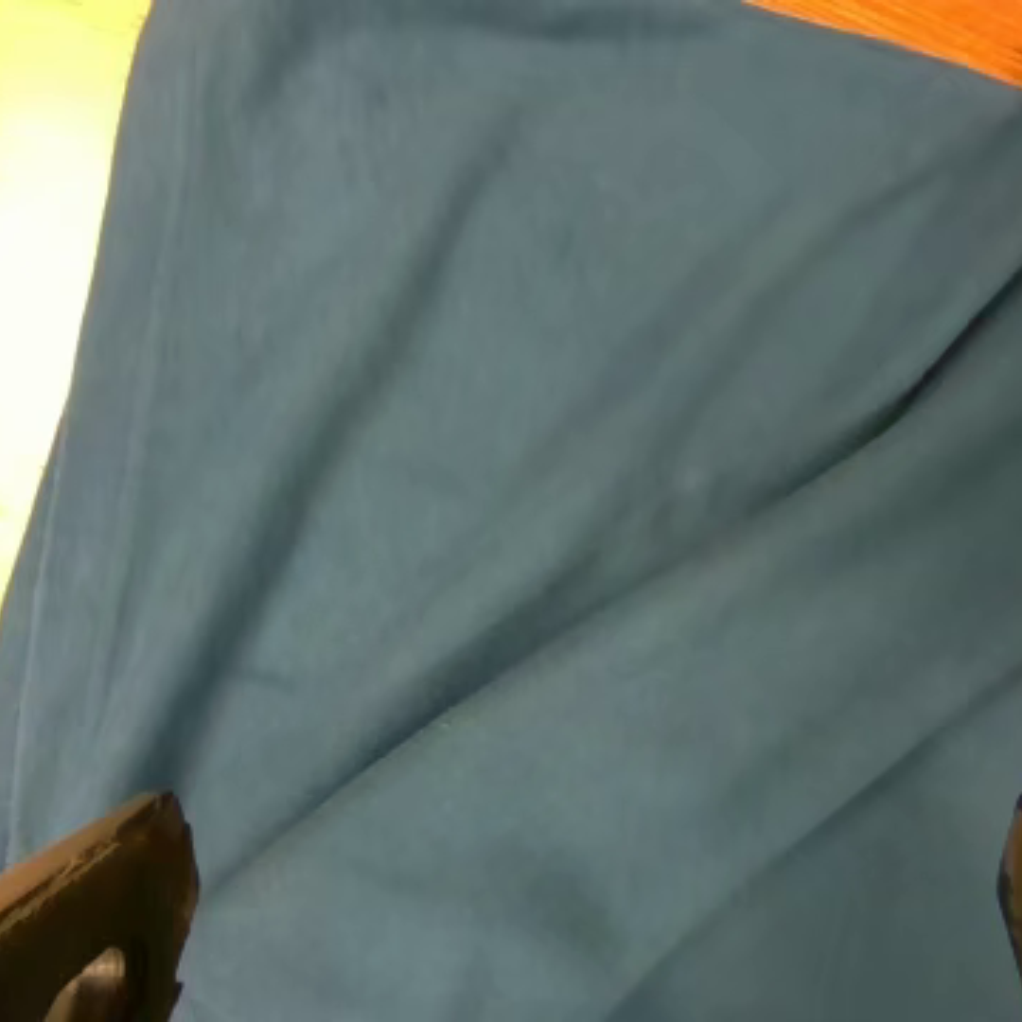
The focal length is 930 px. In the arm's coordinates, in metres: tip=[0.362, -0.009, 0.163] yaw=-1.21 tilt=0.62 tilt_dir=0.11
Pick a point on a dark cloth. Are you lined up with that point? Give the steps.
Dark cloth: at (770, 441)
Where the gripper would land if it went straight down: (495, 711)
Offset right in the picture ~ 0.084 m
Offset up in the picture ~ 0.083 m
Picture right, in the arm's axes = (cos(yaw), sin(yaw)) = (cos(-1.21), sin(-1.21)) = (0.353, -0.936)
Picture up, in the arm's axes = (-sin(yaw), cos(yaw)) = (0.936, 0.353)
Move = offset right * picture right + offset up * picture up = 0.084 * (0.353, -0.936) + 0.083 * (0.936, 0.353) = (0.107, -0.049) m
New position = tip + move = (0.362, -0.009) + (0.107, -0.049) = (0.469, -0.058) m
Length of the move = sqrt(0.107**2 + (-0.049)**2) = 0.118 m
Lined up (within 0.02 m)? 0.118 >= 0.02, so no
